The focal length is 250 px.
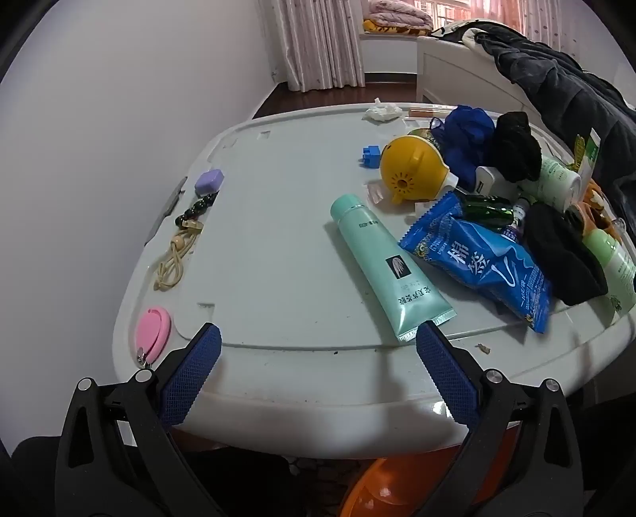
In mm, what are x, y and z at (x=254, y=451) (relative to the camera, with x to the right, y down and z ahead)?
(-41, 122, 115)

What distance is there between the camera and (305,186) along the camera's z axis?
9.46 inches

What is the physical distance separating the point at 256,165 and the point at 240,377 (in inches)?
9.46

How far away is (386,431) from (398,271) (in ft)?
0.314

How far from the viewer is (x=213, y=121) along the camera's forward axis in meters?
0.768

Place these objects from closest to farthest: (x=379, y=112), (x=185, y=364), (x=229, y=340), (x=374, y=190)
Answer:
(x=185, y=364)
(x=229, y=340)
(x=374, y=190)
(x=379, y=112)

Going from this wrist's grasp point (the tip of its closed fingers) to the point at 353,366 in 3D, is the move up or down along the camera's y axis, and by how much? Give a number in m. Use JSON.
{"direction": "down", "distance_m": 0.029}

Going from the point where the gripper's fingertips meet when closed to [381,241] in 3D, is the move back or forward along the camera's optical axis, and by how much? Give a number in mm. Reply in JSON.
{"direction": "forward", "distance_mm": 27}

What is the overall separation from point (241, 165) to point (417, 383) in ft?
0.973

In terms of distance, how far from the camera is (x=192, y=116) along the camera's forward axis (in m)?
0.633

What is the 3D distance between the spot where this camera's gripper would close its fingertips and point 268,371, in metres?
0.047

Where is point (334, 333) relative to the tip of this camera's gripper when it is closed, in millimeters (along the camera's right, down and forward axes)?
(10, 12, 17)

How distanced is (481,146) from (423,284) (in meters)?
0.146

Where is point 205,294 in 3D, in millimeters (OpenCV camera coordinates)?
(-90, 29, 177)

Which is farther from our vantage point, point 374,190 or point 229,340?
point 374,190

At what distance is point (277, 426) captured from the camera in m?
0.114

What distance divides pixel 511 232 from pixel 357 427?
187mm

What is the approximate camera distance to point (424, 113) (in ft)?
1.016

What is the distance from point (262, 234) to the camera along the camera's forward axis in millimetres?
208

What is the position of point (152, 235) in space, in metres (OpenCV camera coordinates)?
(-0.186, -0.026, 0.226)

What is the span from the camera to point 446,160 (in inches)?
7.78

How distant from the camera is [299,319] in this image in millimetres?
156

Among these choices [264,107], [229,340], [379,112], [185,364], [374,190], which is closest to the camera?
[185,364]

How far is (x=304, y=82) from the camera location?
4.887ft

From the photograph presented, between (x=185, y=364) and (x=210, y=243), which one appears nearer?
(x=185, y=364)

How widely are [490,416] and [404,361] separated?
8.8 centimetres

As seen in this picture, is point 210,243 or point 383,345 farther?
point 210,243
